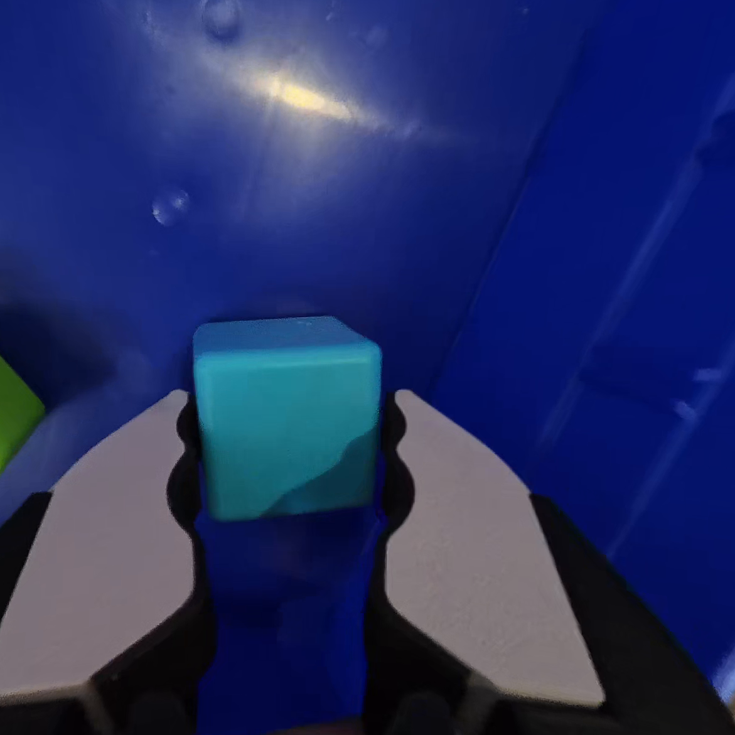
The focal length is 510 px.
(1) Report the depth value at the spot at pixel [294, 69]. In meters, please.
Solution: Roughly 0.135 meters.
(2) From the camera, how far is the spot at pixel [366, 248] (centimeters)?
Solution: Roughly 15.1 centimeters.
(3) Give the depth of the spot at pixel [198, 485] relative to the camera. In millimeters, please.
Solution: Roughly 102 millimeters.
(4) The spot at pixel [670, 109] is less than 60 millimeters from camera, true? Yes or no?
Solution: No.
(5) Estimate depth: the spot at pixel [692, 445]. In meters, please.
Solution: Roughly 0.099 meters.
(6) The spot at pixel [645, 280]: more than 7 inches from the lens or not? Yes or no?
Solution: No.
